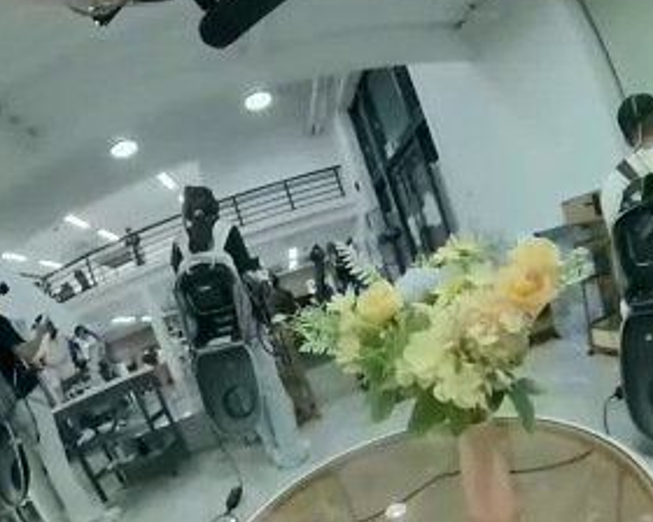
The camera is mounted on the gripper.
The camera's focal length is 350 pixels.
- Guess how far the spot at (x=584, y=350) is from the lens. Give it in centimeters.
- 177.6 cm
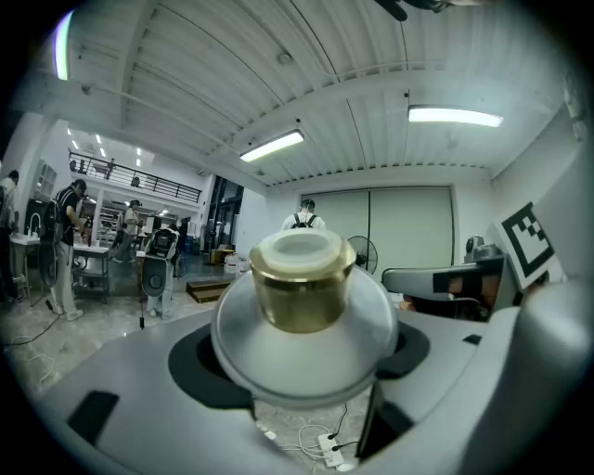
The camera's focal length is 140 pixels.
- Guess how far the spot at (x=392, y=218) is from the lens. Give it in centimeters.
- 256.1 cm
